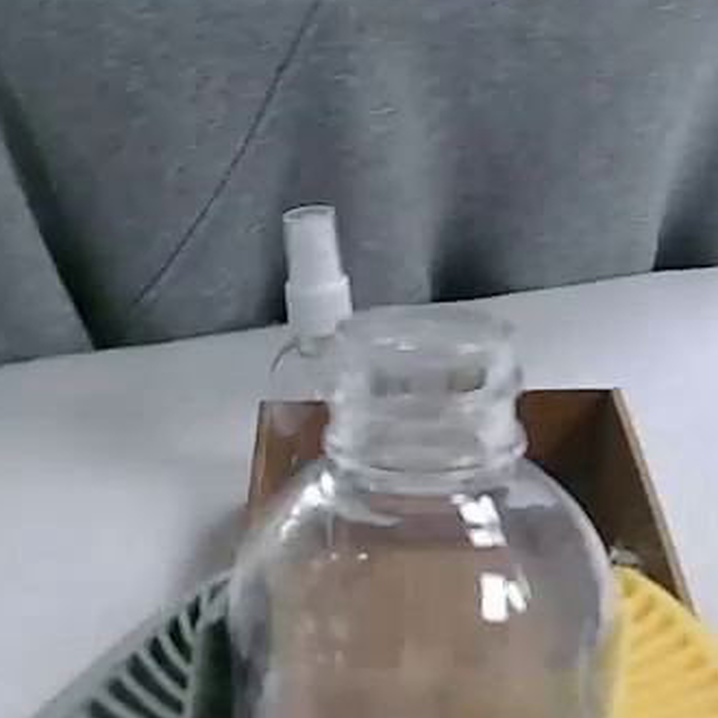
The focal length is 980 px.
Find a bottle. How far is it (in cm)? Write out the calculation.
Pixel: (421, 595)
Edge pixels: (229, 605), (607, 617)
Apparent size = sqrt((607 - 229)^2 + (617 - 605)^2) = 378 px
Actual size: about 4.2 cm
Depth = focal length * actual size / apparent size = 980 * 4.2 / 378 = 10.9 cm
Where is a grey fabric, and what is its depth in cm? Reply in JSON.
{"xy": [590, 105], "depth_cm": 46.5}
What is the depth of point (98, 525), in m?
0.422
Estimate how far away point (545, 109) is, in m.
0.461
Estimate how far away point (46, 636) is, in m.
0.381
